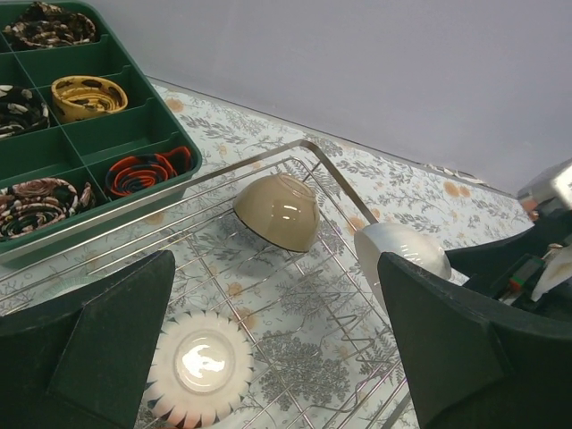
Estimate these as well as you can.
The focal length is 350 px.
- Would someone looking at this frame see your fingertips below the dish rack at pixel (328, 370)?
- No.
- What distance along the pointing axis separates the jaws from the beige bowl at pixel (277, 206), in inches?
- The beige bowl at pixel (277, 206): 7.1 in.
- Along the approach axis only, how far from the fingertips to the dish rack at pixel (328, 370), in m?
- Something like 0.052 m.
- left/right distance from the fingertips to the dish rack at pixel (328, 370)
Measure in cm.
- Roughly 6.3 cm right.
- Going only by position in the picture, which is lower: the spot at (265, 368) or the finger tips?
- In the picture, the spot at (265, 368) appears lower than the finger tips.
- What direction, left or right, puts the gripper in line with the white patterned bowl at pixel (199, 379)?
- Left, I think.
